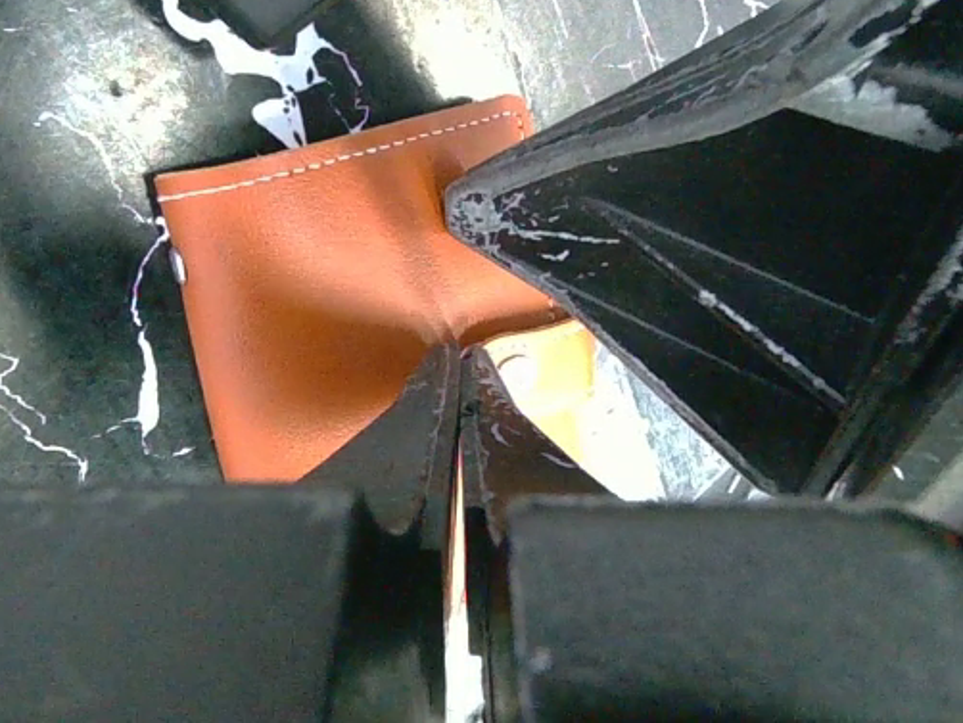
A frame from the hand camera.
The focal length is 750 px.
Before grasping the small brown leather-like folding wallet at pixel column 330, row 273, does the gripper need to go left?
yep
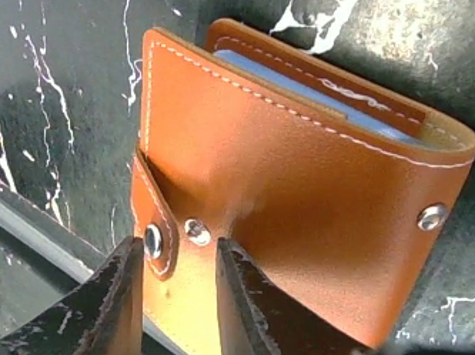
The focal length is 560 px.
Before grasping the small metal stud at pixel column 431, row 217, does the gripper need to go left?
nope
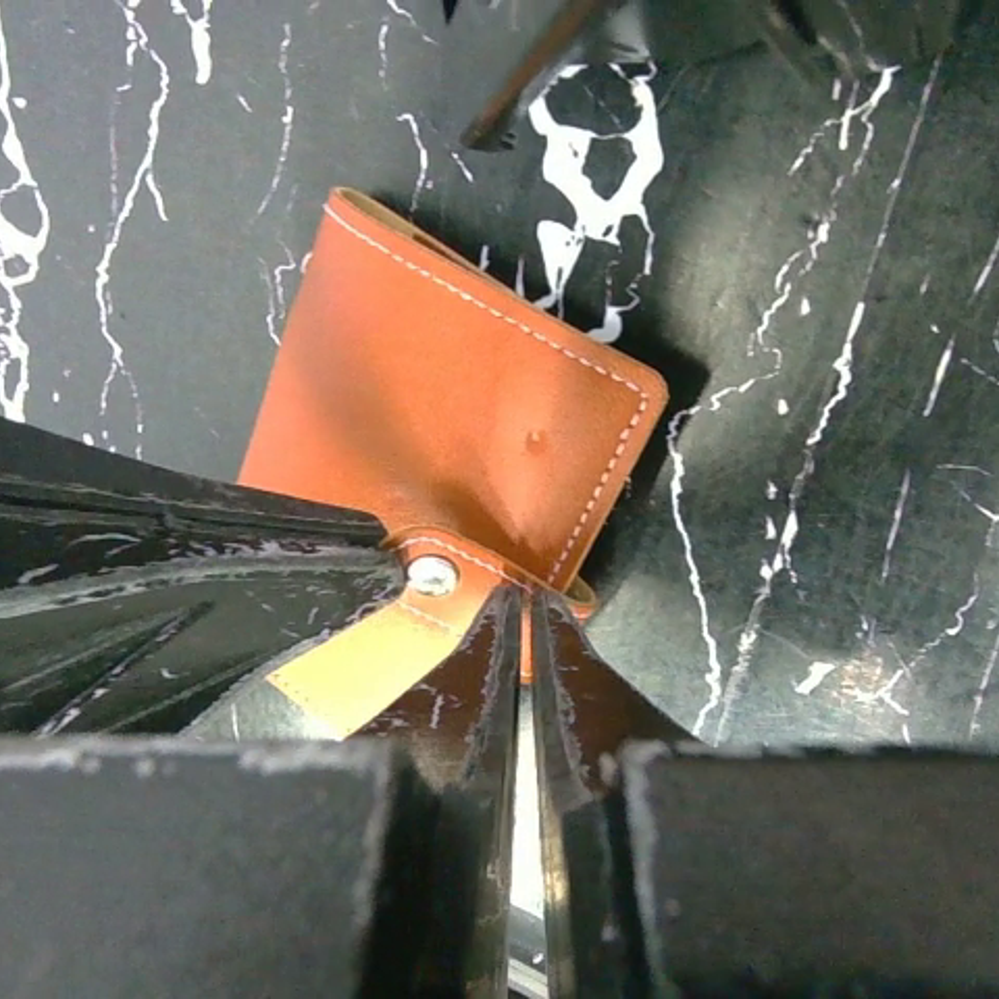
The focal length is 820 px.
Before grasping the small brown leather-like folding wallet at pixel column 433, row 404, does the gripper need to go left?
yep
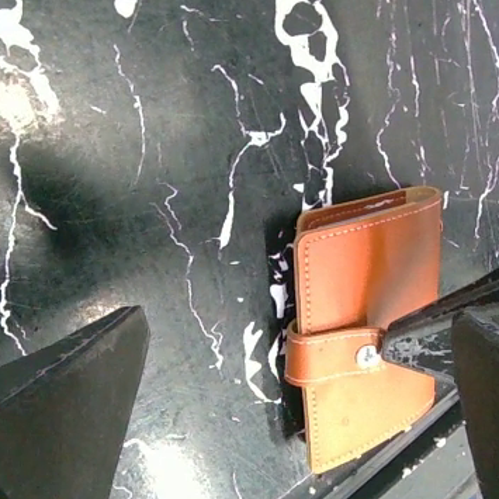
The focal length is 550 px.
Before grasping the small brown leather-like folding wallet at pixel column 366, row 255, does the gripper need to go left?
nope
